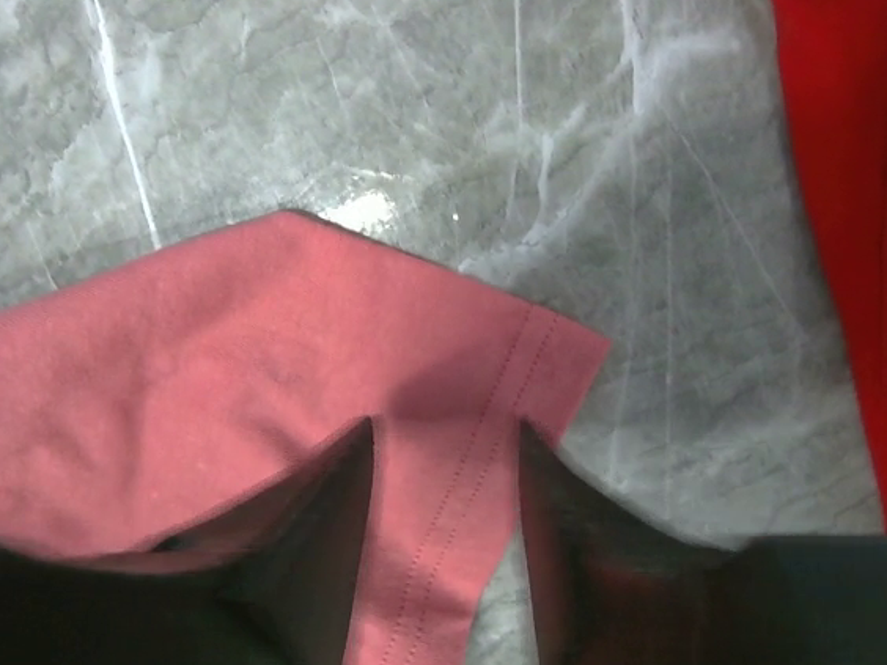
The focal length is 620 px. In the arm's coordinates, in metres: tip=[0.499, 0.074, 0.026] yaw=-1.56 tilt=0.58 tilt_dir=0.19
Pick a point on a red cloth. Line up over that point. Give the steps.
Red cloth: at (862, 220)
Spot straight below the gripper: (451, 416)
Error right in the image ≈ 0.088 m
Error up in the image ≈ 0.051 m
Image right, in the arm's axes = (cos(yaw), sin(yaw)) = (cos(-1.56), sin(-1.56)) = (0.011, -1.000)
Image up, in the arm's axes = (-sin(yaw), cos(yaw)) = (1.000, 0.011)
Move = error right × image right + error up × image up = 0.088 × (0.011, -1.000) + 0.051 × (1.000, 0.011) = (0.052, -0.087) m
Goal = tip + move = (0.499, 0.074) + (0.052, -0.087) = (0.551, -0.013) m
Length of the move = √(0.052² + (-0.087)²) = 0.101 m
Lined up before the move (within 0.02 m)? 0.101 ≥ 0.02, so no
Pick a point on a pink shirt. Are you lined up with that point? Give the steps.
Pink shirt: at (187, 392)
Spot straight below the gripper: (451, 416)
Error right in the image ≈ -0.070 m
Error up in the image ≈ 0.006 m
Image right, in the arm's axes = (cos(yaw), sin(yaw)) = (cos(-1.56), sin(-1.56)) = (0.011, -1.000)
Image up, in the arm's axes = (-sin(yaw), cos(yaw)) = (1.000, 0.011)
Move = error right × image right + error up × image up = -0.070 × (0.011, -1.000) + 0.006 × (1.000, 0.011) = (0.005, 0.070) m
Goal = tip + move = (0.499, 0.074) + (0.005, 0.070) = (0.504, 0.144) m
Length of the move = √(0.005² + 0.070²) = 0.070 m
Lined up (within 0.02 m)? 0.070 ≥ 0.02, so no
